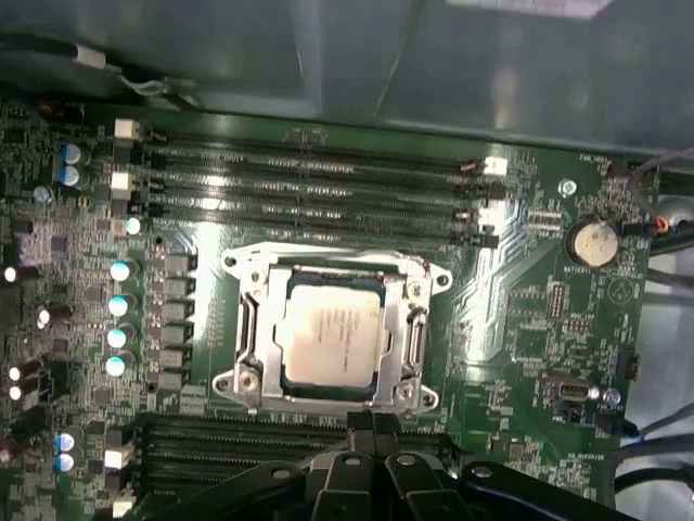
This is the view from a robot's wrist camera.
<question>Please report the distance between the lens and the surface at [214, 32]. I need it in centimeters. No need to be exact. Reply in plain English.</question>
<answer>Its depth is about 12 centimetres.</answer>
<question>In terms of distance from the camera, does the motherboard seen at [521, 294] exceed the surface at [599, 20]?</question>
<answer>yes</answer>
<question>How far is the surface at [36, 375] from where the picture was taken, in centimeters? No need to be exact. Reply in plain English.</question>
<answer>19 centimetres or so.</answer>
